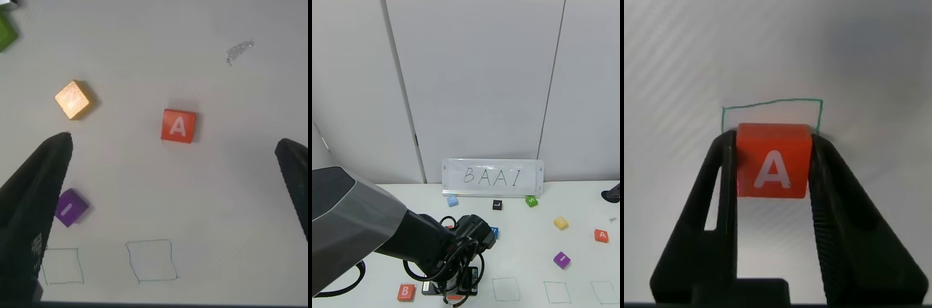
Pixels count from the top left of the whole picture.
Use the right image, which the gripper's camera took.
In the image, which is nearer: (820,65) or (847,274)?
(847,274)

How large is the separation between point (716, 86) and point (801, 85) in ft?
0.113

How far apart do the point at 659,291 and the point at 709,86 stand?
7.7 centimetres

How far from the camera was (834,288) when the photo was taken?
0.077 m

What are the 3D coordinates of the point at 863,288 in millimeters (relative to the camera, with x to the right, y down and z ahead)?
(19, 30, 64)

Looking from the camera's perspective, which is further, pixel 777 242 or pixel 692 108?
pixel 777 242

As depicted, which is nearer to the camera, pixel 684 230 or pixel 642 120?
pixel 684 230

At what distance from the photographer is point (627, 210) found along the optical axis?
0.451 feet

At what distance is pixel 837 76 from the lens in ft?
0.373

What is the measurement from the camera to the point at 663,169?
12.7cm

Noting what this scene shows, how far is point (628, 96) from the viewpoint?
0.110 metres

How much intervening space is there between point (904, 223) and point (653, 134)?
0.135 meters

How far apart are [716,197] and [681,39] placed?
7.4cm

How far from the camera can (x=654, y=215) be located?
140 mm

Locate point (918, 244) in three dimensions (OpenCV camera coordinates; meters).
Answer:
(0.077, 0.050, 0.163)

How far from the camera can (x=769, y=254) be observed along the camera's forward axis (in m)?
0.159

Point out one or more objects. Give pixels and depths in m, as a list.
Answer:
- block (773,160): 0.113 m

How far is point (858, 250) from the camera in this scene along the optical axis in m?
0.072
